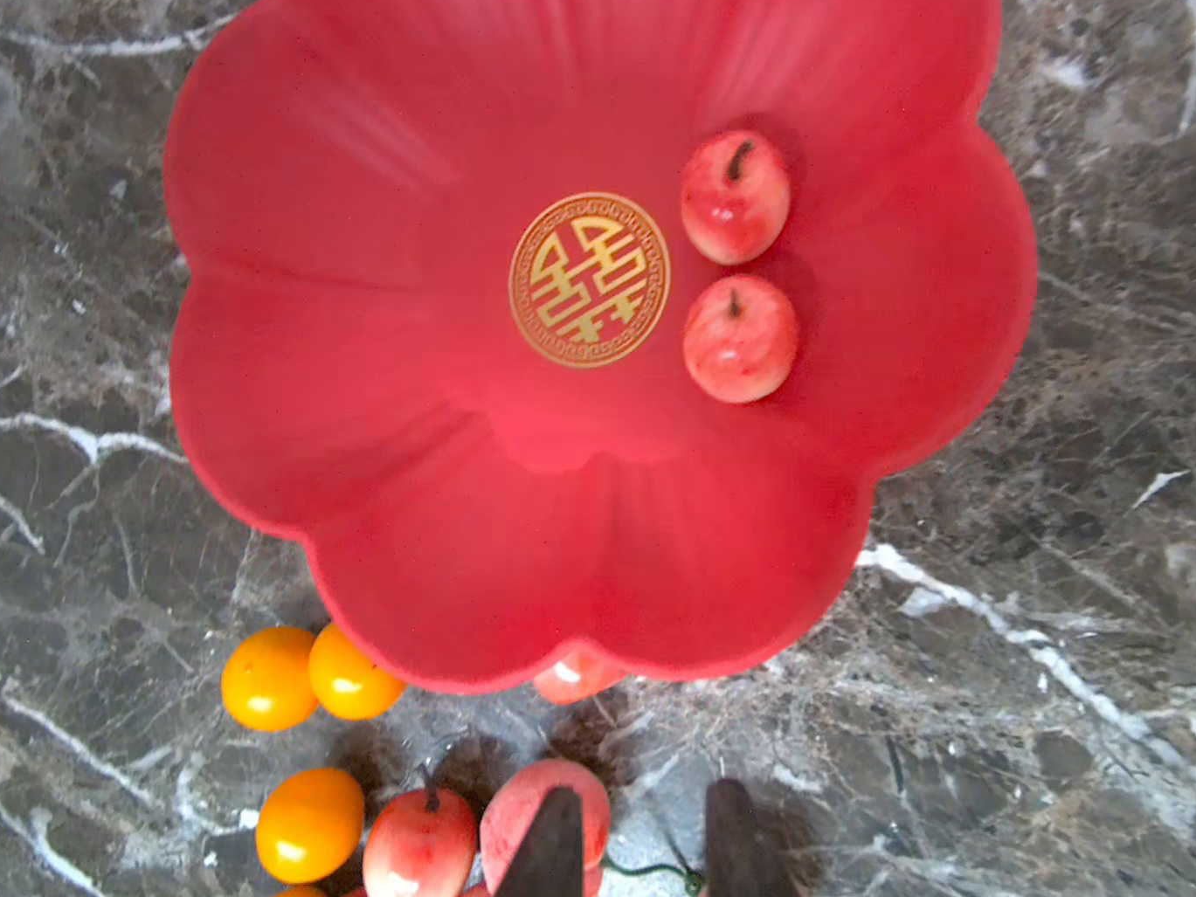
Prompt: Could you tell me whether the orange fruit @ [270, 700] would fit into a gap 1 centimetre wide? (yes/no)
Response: No

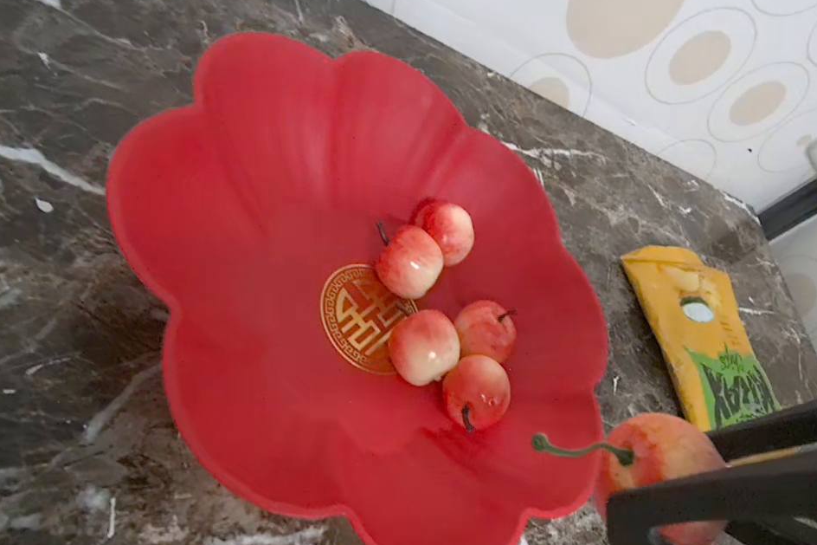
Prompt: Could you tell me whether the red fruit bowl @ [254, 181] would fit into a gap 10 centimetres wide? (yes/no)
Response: No

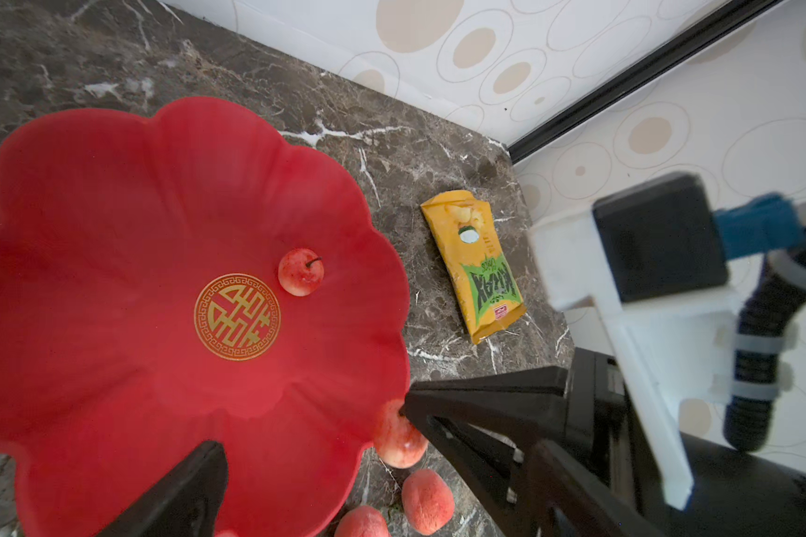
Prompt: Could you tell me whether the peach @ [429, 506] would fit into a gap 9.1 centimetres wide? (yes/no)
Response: Yes

